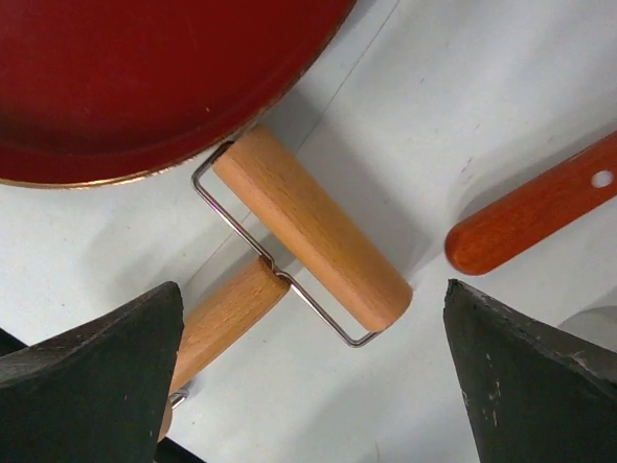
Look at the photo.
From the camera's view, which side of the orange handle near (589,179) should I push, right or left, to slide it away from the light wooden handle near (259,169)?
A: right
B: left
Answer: B
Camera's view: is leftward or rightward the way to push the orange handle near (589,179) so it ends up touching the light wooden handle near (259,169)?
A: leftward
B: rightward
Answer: A
